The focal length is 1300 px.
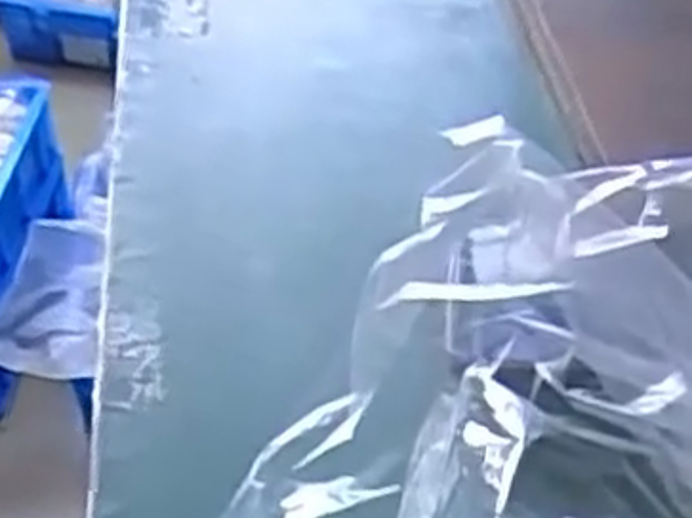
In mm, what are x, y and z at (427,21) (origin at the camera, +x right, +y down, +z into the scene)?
(40, -116, 643)

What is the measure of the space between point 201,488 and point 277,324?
0.081 meters

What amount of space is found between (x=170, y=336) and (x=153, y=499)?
0.080 meters

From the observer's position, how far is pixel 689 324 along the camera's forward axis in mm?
298

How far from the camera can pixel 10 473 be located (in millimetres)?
1453

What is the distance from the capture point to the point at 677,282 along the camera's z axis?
0.293m

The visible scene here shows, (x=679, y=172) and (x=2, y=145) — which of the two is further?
(x=2, y=145)

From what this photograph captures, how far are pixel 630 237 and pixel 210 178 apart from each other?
10.97 inches

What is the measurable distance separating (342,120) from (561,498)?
29.4cm

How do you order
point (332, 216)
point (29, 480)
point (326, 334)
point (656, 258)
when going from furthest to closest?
point (29, 480) > point (332, 216) > point (326, 334) > point (656, 258)

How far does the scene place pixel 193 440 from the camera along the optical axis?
1.378 feet

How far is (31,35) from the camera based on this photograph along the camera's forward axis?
229.1 centimetres

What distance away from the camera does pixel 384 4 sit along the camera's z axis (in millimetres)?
655

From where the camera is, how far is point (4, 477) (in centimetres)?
145.6

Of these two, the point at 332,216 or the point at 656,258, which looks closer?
the point at 656,258

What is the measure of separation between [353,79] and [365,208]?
99 mm

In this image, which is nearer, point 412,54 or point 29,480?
point 412,54

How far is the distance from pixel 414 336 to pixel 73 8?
6.397 ft

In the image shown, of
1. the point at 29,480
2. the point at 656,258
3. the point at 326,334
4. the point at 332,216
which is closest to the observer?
the point at 656,258

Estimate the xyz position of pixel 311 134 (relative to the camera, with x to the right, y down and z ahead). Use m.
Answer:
(-0.014, -0.052, 0.555)

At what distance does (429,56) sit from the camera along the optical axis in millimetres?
617

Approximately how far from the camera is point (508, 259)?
321mm

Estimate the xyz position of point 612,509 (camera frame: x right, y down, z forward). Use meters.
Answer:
(0.060, 0.057, 0.290)
